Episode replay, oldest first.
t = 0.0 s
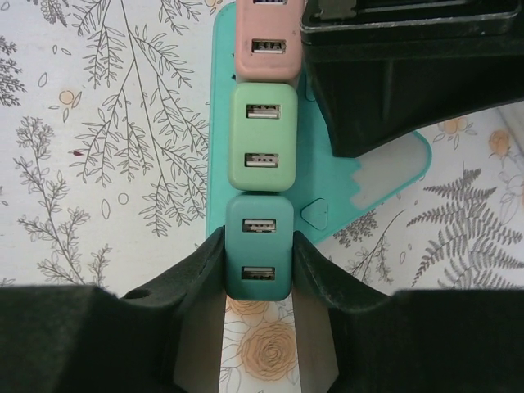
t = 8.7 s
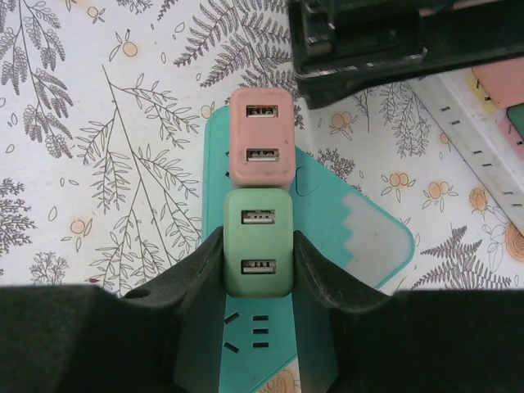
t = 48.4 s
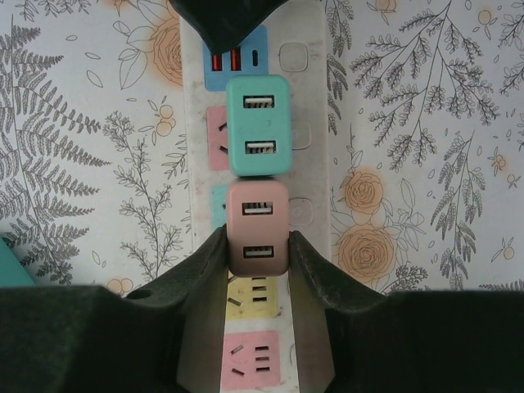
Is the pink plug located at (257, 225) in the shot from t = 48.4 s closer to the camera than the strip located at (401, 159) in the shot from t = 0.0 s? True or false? true
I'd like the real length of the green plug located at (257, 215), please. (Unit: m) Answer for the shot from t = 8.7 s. 0.040
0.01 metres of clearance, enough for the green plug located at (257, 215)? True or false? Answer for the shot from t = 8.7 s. false
